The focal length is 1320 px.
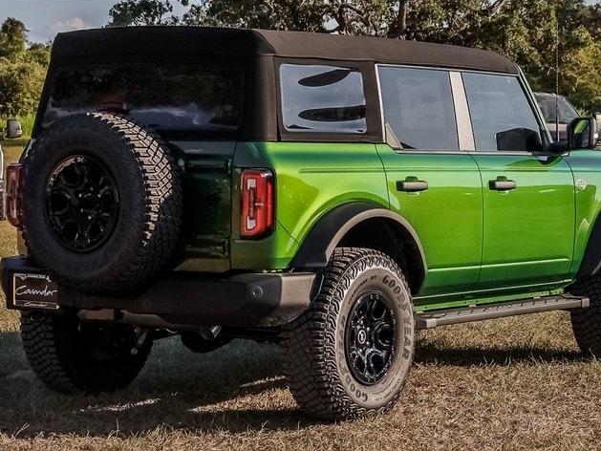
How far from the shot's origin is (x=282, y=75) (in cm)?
644

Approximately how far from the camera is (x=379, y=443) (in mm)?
6059

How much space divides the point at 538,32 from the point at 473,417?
137 ft

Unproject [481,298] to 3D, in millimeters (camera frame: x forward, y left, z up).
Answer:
(7738, -1056, -427)

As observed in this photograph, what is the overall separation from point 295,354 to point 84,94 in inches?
70.6

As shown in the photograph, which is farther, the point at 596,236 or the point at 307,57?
the point at 596,236

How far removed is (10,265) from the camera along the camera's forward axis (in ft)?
22.3

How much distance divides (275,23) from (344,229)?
121ft

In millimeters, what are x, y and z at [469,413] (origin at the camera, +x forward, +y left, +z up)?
(6720, -858, -952)

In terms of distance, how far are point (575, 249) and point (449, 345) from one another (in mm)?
1280

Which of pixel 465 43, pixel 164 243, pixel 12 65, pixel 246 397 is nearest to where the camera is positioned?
pixel 164 243

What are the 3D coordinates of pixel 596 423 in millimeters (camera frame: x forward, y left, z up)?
(6460, -1445, -967)

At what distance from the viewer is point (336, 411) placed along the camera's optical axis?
6332 millimetres

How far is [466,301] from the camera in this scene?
766 centimetres

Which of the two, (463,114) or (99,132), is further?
(463,114)

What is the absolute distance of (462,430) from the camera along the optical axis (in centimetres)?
632

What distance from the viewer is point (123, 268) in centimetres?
606

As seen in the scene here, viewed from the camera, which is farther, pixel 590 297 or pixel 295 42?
pixel 590 297

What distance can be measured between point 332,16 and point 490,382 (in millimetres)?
36473

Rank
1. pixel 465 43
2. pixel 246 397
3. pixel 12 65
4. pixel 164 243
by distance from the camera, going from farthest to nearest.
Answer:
1. pixel 12 65
2. pixel 465 43
3. pixel 246 397
4. pixel 164 243

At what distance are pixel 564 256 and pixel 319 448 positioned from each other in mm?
2691

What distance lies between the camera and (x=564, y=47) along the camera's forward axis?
199 ft

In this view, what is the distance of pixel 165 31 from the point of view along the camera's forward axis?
659 cm
